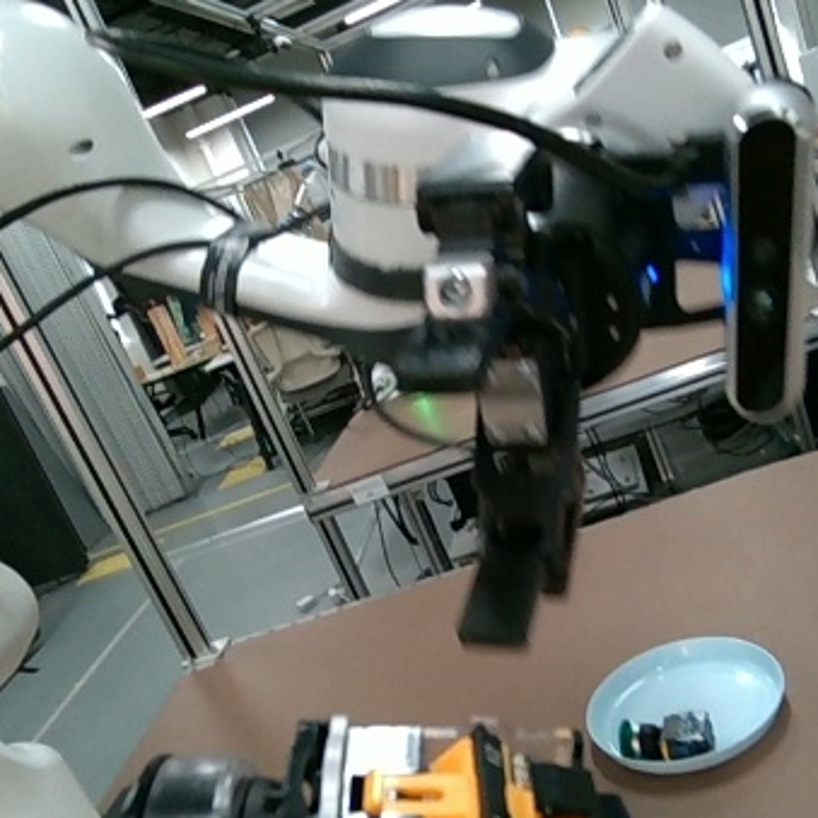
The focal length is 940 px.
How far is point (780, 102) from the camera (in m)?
0.254
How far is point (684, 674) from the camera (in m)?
0.906
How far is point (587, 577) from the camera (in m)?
1.196
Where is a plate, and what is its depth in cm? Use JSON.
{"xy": [722, 676], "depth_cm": 87.9}
